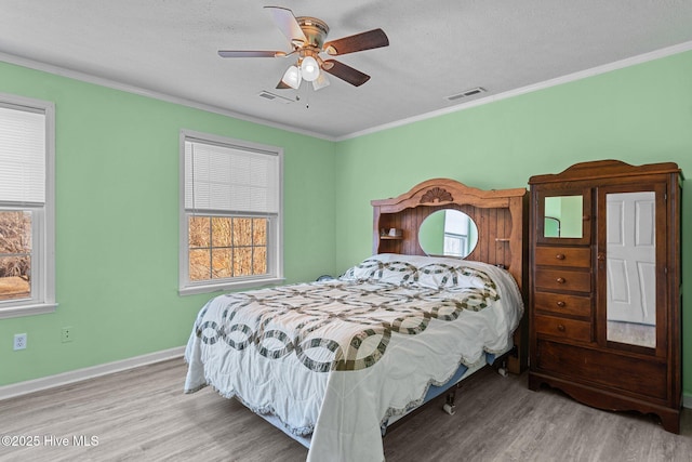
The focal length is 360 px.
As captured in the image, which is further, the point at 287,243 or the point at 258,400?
the point at 287,243

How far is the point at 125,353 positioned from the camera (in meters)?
3.29

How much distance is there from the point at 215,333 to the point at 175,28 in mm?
2024

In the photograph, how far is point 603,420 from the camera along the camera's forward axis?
94.1 inches

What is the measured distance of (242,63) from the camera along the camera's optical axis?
2850 millimetres

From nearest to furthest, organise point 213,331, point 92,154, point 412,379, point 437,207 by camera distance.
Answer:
point 412,379 < point 213,331 < point 92,154 < point 437,207

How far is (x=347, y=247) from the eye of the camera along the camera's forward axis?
16.1 feet

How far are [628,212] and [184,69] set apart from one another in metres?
3.45

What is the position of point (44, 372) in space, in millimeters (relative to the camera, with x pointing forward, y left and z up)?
(2867, 2376, -1118)

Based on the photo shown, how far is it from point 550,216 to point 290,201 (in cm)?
288

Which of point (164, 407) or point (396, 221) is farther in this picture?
point (396, 221)

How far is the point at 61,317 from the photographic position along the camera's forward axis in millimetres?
2945

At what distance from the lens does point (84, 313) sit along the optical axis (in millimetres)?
3062

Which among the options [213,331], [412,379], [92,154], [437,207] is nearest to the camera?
[412,379]

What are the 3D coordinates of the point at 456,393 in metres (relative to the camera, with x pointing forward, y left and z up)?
(2.72, -0.83, -1.21)

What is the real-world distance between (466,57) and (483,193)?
1.24 m

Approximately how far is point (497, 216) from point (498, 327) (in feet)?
3.98

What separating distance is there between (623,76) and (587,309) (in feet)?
6.02

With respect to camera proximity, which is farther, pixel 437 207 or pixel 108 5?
pixel 437 207

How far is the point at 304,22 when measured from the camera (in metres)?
2.19

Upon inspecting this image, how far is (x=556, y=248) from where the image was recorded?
270cm

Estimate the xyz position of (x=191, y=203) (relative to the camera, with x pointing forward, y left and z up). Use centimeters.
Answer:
(372, 158, 28)

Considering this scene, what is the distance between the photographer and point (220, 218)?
3.96 m
